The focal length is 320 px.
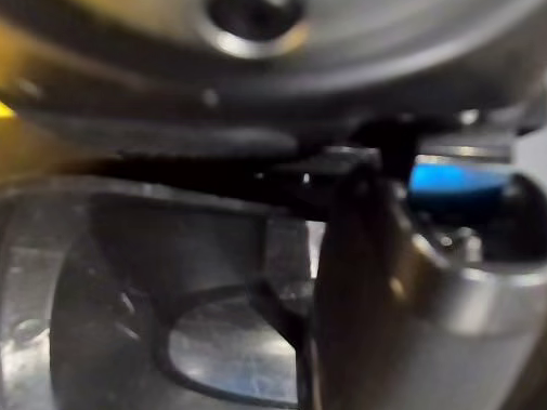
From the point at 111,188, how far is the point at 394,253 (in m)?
0.069

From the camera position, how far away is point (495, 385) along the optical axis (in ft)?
0.167

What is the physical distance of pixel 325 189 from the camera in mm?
88

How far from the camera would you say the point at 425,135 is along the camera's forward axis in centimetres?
5.5

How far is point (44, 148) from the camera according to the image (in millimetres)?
79

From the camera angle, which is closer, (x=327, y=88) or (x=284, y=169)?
(x=327, y=88)

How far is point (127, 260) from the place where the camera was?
10.0 cm

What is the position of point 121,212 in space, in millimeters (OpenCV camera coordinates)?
(-44, 2, 93)

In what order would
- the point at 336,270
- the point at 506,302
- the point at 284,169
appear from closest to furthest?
the point at 506,302 → the point at 336,270 → the point at 284,169

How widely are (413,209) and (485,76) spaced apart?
2.2 cm

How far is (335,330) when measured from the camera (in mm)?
66

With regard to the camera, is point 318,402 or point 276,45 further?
point 318,402

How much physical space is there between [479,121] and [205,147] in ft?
0.151

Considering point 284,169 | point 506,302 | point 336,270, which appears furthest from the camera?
point 284,169

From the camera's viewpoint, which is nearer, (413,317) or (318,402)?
(413,317)

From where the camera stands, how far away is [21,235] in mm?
89

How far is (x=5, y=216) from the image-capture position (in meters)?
0.082

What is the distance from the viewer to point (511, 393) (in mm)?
152

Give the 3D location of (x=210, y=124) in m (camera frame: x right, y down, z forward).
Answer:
(-0.010, -0.012, 0.052)

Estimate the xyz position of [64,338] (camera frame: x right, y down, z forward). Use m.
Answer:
(-0.070, 0.045, 0.103)

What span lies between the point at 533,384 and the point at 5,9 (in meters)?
0.227

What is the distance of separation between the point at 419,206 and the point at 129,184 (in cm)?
6.7
